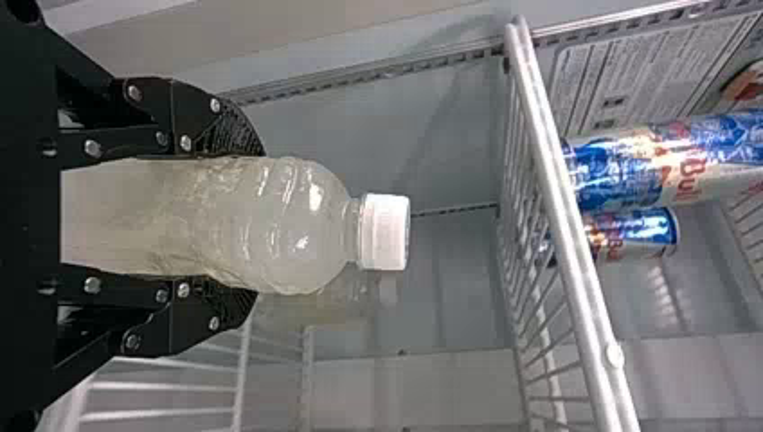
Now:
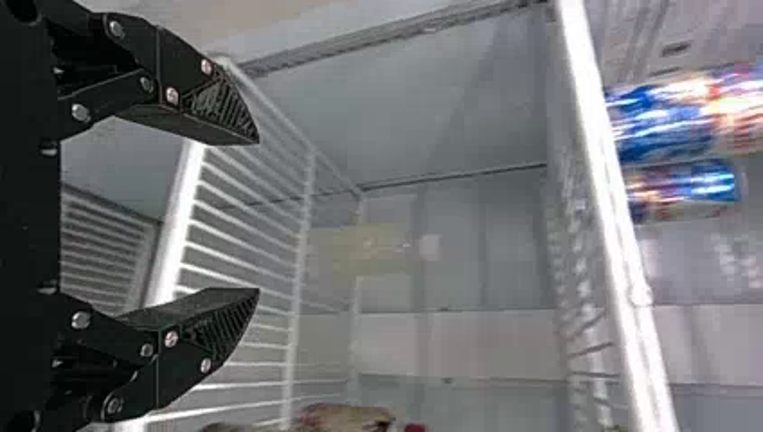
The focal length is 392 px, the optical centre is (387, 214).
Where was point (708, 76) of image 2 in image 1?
[650, 132]
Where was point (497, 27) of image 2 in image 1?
[455, 75]
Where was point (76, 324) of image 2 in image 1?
on the gripper
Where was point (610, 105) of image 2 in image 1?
[569, 156]
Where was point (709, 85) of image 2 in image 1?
[653, 141]
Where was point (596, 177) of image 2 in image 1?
[562, 230]
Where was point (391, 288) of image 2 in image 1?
[346, 332]
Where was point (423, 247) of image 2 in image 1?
[381, 292]
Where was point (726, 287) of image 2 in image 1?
[665, 322]
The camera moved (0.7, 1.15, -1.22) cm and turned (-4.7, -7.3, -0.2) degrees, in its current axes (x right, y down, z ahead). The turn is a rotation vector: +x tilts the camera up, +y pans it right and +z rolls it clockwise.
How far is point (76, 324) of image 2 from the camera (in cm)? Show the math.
In image 1: it moves with the camera, so can't triangulate
Estimated depth ≈ 9.3 cm
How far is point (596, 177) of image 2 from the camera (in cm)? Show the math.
In image 1: (562, 230)
Lens distortion: small
With the camera's turn undone = (562, 230) rotated by (4.7, 7.3, 0.2) degrees = (626, 199)
Shift in x = 626 − 596 = 30 px
Pixels from centre = 626 − 387 = 239 px
Depth = (focal length × move right − pixels from centre × move ahead) ÷ shift = (392 × 0.7 − 239 × (-1.22)) ÷ 30 = (274.4 − (-291.58)) ÷ 30 = 565.98 ÷ 30 = 18.9 cm
